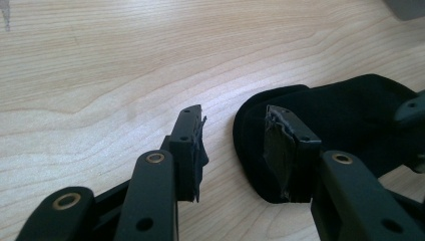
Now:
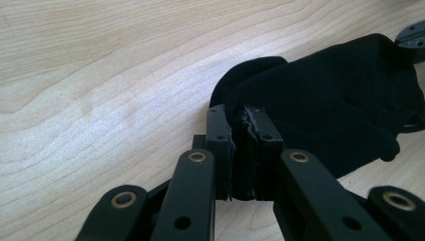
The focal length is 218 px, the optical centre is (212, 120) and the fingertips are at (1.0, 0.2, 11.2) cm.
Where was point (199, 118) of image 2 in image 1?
[225, 131]
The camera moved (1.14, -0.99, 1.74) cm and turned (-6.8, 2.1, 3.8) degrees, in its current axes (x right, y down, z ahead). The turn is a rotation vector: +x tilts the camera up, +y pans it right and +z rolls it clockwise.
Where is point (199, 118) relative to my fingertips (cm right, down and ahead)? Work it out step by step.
Match in image 1: (225, 131)
Lens distortion: small
Without the rotation = (225, 131) rotated by (6.8, -2.1, -3.8) degrees = (217, 104)
Disparity in x = 217 − 199 = 18 px
Pixels from centre = 217 − 212 = 5 px
Depth = (focal length × move right − pixels from centre × move ahead) ÷ disparity = (218 × 1.14 − 5 × 1.74) ÷ 18 = (248.52 − 8.7) ÷ 18 = 239.82 ÷ 18 = 13.3 cm
Right of the camera = (x − centre x) × depth ÷ focal length = (199 − 212) × 13.3 ÷ 218 = -0.8 cm
Down from the camera = (y − centre y) × depth ÷ focal length = (118 − 120) × 13.3 ÷ 218 = -0.1 cm
From the fingertips = (right, down, depth) − fingertips = (-0.8, -0.1, 13.3) − (1.0, 0.2, 11.2) = (-1.8, -0.3, 2.1) cm
Would the fingertips close on that exact spot? no
